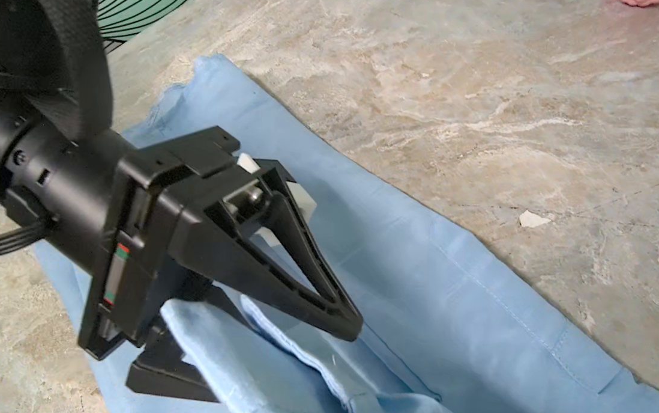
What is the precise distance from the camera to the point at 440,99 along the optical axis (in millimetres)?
417

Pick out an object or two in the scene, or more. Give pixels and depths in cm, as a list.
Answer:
- shirt cloth (524, 395): 22.3 cm

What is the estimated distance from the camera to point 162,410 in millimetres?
242

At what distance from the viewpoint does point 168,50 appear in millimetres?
549

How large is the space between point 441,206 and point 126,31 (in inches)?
21.71

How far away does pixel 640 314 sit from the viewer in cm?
26.7

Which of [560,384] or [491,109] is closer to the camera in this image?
[560,384]

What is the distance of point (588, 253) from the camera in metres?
0.297

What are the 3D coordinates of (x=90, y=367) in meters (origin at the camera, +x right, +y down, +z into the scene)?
(-0.176, 0.111, 0.278)

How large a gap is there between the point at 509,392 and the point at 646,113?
10.98 inches

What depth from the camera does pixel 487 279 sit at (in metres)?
0.261

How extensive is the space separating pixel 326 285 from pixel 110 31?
0.612 m

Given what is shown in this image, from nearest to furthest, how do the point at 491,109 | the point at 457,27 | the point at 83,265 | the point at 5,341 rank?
the point at 83,265 < the point at 5,341 < the point at 491,109 < the point at 457,27

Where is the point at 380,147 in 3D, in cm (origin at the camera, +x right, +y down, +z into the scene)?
(4.7, -4.9, 38.8)

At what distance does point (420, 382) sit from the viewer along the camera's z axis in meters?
0.231

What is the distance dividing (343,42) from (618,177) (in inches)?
12.22

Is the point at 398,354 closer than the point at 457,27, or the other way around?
the point at 398,354

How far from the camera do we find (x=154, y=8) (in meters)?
0.645
